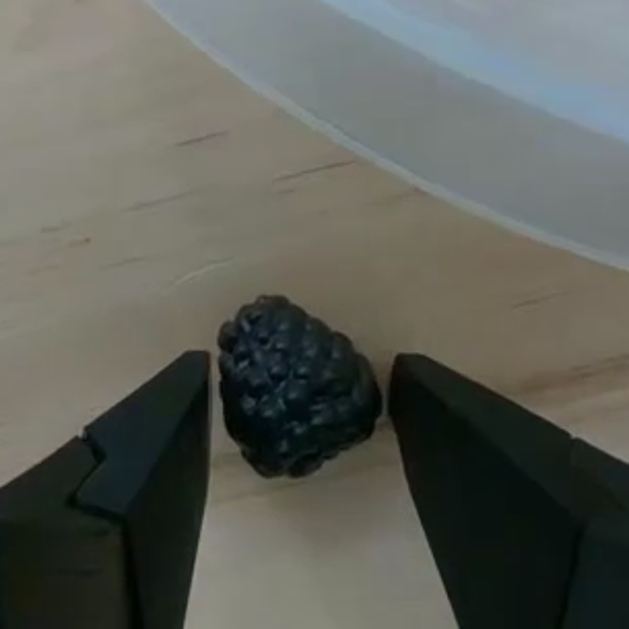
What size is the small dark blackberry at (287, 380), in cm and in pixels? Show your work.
Physical size ≈ 2.7 cm
Edge pixels: (243, 308), (333, 454)
Size in pixels = √((333 − 243)² + (454 − 308)²) = 172 px
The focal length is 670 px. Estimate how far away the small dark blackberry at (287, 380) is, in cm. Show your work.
Distance = focal length × physical size ÷ size in pixels = 670 × 2.7 ÷ 172 = 10.5 cm
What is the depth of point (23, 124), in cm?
11.6
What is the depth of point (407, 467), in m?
0.099
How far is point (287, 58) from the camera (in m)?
0.106
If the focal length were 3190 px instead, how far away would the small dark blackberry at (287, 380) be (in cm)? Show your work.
Distance = focal length × physical size ÷ size in pixels = 3190 × 2.7 ÷ 172 = 50.1 cm
